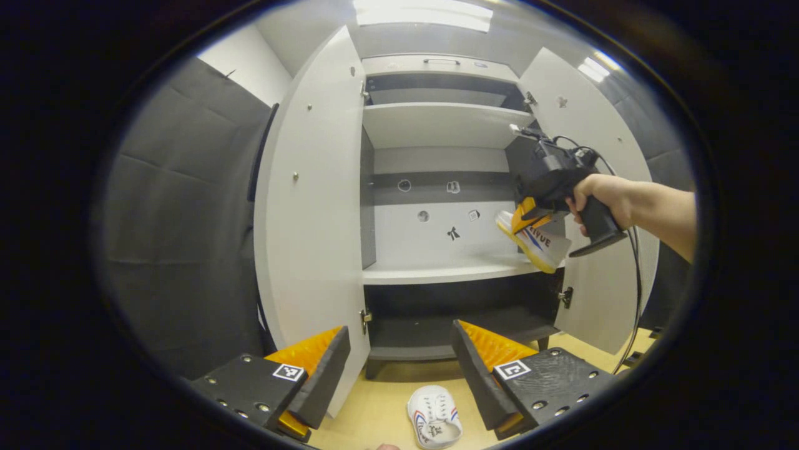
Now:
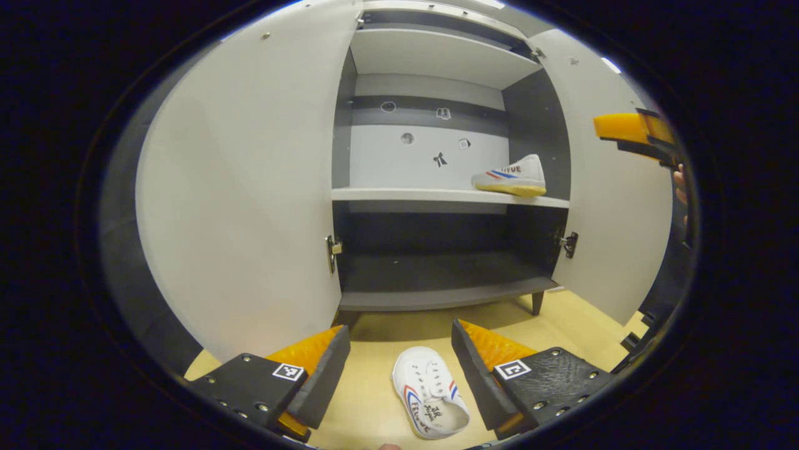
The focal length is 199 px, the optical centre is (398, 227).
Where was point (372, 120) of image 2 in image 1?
[391, 200]
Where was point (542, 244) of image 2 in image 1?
[547, 299]
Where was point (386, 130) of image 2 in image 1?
[404, 210]
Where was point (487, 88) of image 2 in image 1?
[490, 150]
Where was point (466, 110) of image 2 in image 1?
[473, 180]
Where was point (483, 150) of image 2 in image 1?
[491, 219]
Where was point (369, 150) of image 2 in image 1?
[391, 229]
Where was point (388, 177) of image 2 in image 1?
[409, 250]
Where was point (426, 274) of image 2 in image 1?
[441, 332]
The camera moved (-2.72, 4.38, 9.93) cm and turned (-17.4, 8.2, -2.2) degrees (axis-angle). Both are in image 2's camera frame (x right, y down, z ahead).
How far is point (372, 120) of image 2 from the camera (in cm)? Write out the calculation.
Same point in image 1: (391, 200)
Lens distortion: too large to triangulate
Estimated depth: about 47.4 cm
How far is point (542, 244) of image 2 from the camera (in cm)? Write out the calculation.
Same point in image 1: (547, 299)
Lens distortion: too large to triangulate
Estimated depth: about 39.6 cm
